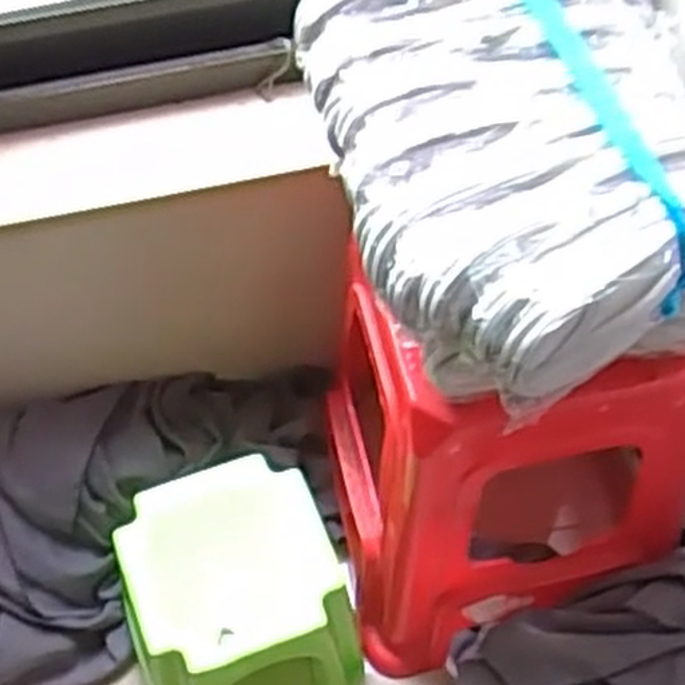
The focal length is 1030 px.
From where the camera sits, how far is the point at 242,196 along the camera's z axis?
3.650 feet

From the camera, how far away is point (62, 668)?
50.98 inches

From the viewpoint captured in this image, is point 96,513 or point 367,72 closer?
point 367,72

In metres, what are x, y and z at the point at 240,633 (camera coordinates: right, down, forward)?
(-0.109, 0.310, 1.086)

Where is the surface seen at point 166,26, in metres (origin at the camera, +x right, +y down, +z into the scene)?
(-0.184, -0.330, 1.107)

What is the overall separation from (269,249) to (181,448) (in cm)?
30.3

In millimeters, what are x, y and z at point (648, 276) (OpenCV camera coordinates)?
(220, -47, 749)

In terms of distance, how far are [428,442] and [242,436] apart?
448 millimetres

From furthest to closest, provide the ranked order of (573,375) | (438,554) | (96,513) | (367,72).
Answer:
1. (96,513)
2. (438,554)
3. (367,72)
4. (573,375)

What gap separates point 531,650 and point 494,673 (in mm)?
58

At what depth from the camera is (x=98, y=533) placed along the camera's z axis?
4.283ft

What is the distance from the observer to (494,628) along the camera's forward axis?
47.11 inches

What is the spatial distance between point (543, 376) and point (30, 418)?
2.610 ft

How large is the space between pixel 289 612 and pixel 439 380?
0.343 metres

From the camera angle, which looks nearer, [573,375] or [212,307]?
[573,375]

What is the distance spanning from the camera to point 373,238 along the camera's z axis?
2.735ft

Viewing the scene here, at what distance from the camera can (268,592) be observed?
1.104 meters

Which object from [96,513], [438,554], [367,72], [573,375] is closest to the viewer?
[573,375]

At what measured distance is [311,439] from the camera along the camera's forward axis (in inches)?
53.23

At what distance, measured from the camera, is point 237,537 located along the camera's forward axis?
1.127m

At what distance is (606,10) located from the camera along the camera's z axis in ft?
2.973

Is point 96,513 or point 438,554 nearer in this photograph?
point 438,554

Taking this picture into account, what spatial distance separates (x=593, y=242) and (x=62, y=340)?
78.2 cm
